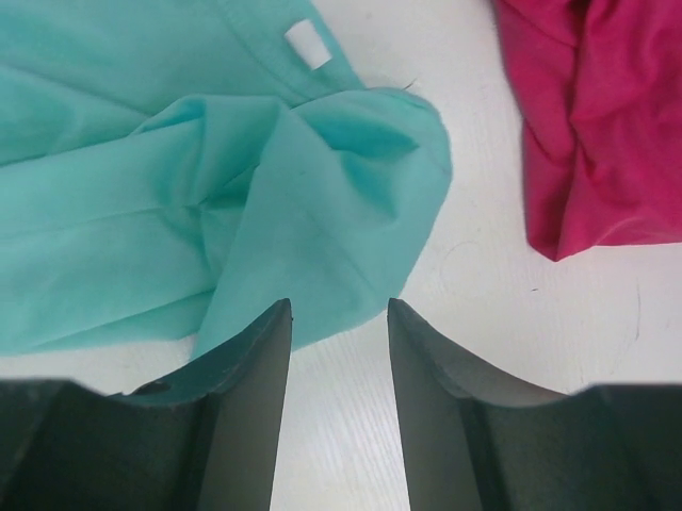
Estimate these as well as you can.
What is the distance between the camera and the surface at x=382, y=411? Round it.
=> 12 in.
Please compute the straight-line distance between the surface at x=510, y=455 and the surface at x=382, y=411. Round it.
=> 11 in.
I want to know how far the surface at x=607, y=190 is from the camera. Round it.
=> 10 in.
